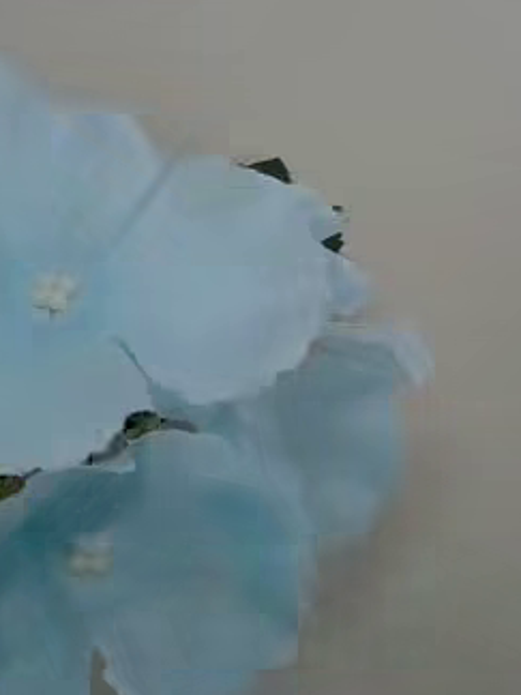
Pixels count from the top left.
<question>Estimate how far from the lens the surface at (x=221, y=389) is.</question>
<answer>approximately 10 centimetres</answer>
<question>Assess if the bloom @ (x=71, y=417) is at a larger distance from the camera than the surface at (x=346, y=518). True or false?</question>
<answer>false</answer>
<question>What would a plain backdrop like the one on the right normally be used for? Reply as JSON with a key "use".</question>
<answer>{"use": "giving a clean, uncluttered background behind a subject"}</answer>
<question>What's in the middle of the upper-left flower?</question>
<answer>a small whitish cluster</answer>
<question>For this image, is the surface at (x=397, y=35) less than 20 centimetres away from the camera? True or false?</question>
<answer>false</answer>
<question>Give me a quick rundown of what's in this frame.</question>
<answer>Pale blue flowers with broad petals fill the left side, with a few dark bits showing between and behind them. The background is a plain grey-beige surface. The image is soft and blurry with compression artifacts.</answer>
